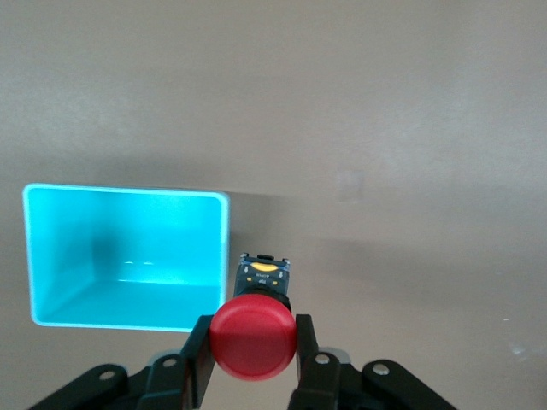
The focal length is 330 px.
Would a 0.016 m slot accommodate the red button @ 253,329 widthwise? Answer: no
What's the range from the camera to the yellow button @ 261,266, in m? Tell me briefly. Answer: 0.177 m from the camera.
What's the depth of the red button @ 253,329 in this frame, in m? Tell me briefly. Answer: Its depth is about 0.140 m.
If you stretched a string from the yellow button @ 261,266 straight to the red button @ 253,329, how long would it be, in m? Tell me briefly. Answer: About 0.042 m.
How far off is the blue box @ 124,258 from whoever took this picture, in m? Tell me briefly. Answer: I'd say 0.312 m.
